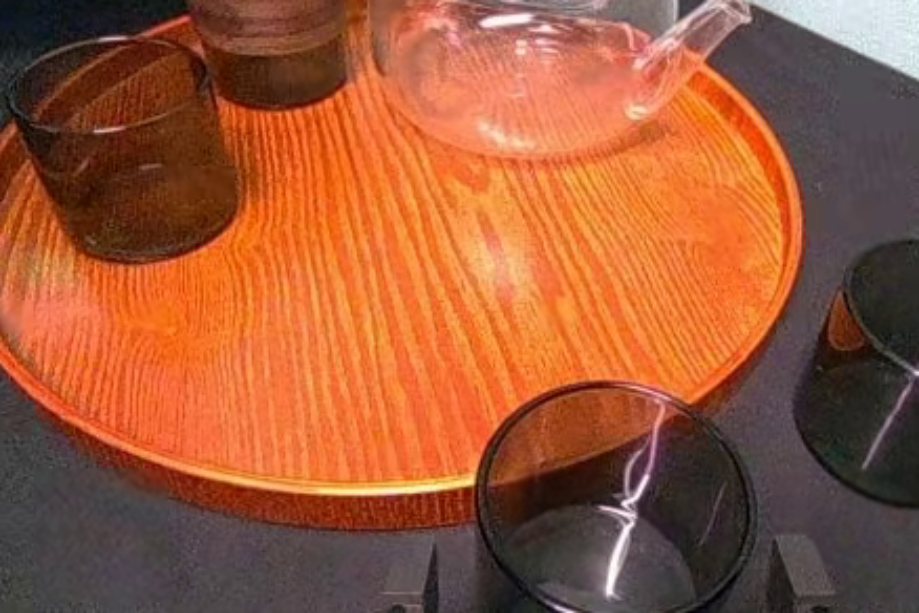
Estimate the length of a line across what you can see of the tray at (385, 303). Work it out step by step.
True size ≈ 32.0 cm
Opposite edges: (21, 387), (748, 103)
Size in the image = sqrt((748 - 21)^2 + (387 - 103)^2) = 781 px
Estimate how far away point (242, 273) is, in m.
0.312
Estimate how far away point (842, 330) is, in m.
0.249
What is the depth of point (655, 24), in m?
0.348
